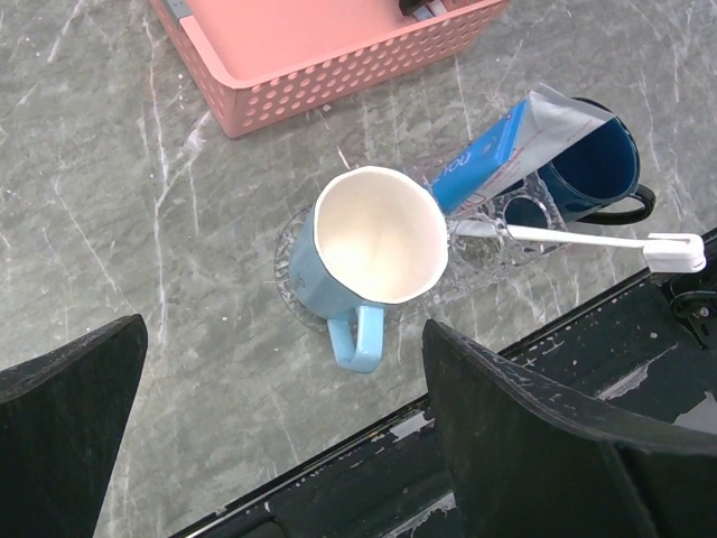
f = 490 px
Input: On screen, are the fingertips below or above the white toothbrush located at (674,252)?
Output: In the image, the fingertips are below the white toothbrush located at (674,252).
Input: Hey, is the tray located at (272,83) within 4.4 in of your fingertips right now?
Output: No.
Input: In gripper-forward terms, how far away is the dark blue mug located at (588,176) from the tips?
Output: Looks like 9.7 in.
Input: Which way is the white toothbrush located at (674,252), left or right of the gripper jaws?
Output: For the white toothbrush located at (674,252), it's right.
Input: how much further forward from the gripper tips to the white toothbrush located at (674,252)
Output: Estimated 4.2 in.
